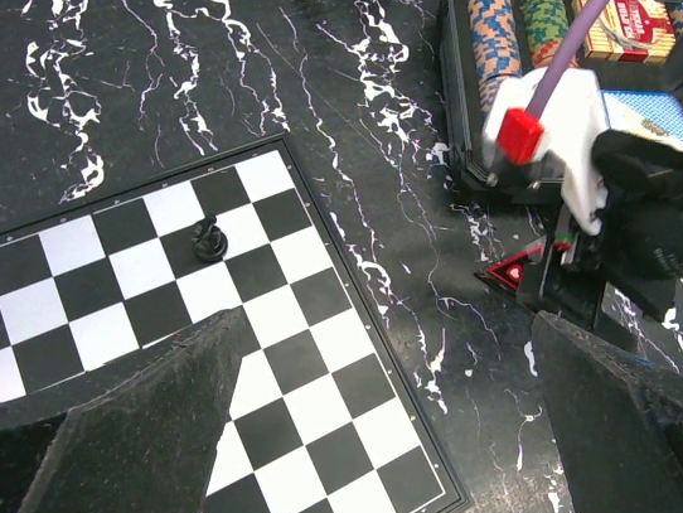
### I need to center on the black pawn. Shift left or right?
Left, that's it.

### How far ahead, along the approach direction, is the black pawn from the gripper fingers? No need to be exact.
15 centimeters along the approach axis.

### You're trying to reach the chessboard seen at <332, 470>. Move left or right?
Left, no doubt.

